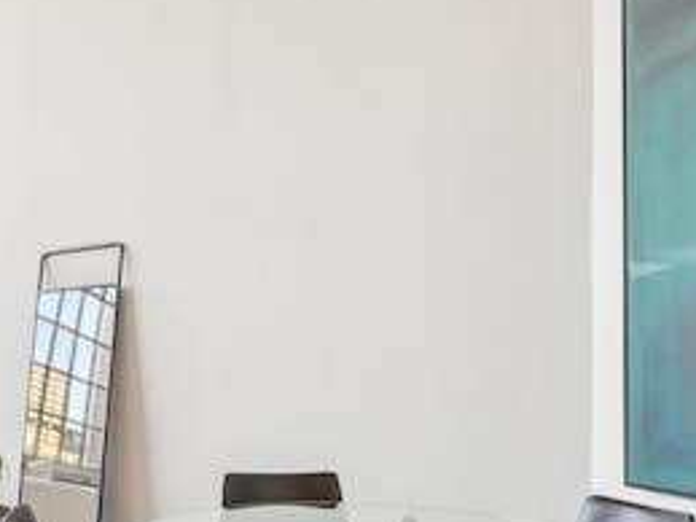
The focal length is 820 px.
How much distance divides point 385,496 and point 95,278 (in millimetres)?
1993

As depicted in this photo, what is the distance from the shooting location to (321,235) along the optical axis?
11.9 feet

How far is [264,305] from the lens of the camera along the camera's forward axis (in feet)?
12.2

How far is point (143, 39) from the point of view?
429 cm

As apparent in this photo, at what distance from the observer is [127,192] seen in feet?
13.9

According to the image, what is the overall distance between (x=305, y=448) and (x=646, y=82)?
73.2 inches

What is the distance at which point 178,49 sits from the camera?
4157 mm

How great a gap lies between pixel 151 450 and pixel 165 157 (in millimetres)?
1470

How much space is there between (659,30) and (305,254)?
1.55m

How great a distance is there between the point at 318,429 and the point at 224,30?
1939mm

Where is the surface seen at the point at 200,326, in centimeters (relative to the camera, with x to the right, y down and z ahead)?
(-72, 32, 390)

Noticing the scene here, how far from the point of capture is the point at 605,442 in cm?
284

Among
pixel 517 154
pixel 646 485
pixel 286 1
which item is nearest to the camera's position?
pixel 646 485

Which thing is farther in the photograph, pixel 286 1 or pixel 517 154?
pixel 286 1

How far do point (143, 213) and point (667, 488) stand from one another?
2714 millimetres

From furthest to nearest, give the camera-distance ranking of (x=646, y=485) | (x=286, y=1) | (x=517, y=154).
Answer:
(x=286, y=1), (x=517, y=154), (x=646, y=485)

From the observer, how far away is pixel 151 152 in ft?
13.7

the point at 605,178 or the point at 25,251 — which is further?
the point at 25,251

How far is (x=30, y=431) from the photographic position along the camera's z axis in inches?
169

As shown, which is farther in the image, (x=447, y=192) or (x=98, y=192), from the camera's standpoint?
(x=98, y=192)

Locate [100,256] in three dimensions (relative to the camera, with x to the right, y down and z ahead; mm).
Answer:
(-1328, -25, 4275)

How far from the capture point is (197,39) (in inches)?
162

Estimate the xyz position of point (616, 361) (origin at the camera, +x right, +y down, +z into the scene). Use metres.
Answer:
(0.85, 0.34, 2.82)
